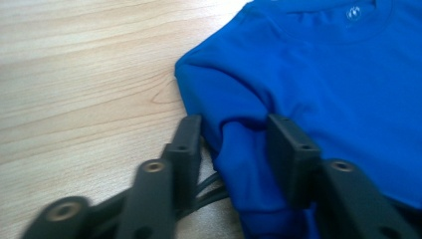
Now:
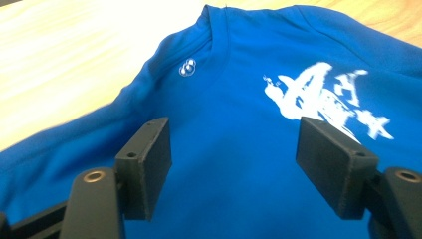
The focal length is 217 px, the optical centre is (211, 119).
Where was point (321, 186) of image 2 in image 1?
on the gripper
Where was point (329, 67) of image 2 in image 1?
out of view
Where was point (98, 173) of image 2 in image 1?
on the gripper
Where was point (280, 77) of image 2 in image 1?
out of view
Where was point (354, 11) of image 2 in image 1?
out of view
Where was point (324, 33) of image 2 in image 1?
out of view
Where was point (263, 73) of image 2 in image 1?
out of view
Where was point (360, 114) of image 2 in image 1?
out of view
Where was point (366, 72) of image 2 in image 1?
out of view
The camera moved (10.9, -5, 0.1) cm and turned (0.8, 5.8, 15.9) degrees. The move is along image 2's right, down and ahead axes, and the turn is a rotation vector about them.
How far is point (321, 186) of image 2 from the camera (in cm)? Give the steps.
In image 1: it moves with the camera, so can't triangulate
Depth ~ 8.3 cm
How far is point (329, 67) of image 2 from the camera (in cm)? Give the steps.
In image 1: out of view, so can't triangulate
Depth ~ 19.4 cm
